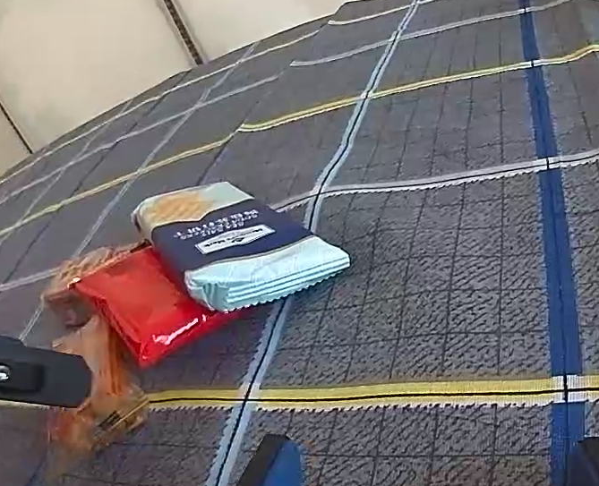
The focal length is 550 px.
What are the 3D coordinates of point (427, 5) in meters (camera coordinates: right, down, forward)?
(0.107, -0.222, 0.469)

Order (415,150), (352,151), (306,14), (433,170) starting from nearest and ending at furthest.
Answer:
(433,170)
(415,150)
(352,151)
(306,14)

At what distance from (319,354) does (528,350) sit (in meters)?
0.07

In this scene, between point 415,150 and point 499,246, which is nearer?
point 499,246

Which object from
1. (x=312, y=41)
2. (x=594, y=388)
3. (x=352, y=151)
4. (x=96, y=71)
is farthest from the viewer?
(x=96, y=71)

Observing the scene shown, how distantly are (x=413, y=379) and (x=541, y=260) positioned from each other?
58 millimetres

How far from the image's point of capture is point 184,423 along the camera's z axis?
7.42 inches

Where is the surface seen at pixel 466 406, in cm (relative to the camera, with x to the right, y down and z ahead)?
(4.4, 4.4, 13.9)

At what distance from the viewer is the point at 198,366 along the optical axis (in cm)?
20.9

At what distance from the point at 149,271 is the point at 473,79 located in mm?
205

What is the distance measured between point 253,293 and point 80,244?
237 mm

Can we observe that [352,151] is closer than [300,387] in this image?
No

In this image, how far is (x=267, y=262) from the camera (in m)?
0.20

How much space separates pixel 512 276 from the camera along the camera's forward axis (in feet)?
0.55

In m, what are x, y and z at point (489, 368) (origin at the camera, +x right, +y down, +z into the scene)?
(0.053, 0.035, 0.145)

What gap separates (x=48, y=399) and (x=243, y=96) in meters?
0.35

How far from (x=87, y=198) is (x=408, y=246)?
1.159 feet

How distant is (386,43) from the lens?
1.369 feet

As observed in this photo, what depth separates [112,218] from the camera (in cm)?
38.8

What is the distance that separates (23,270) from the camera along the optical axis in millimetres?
414

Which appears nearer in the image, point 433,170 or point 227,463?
point 227,463

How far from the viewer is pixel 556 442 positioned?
118 millimetres

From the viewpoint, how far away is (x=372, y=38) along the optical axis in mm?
443
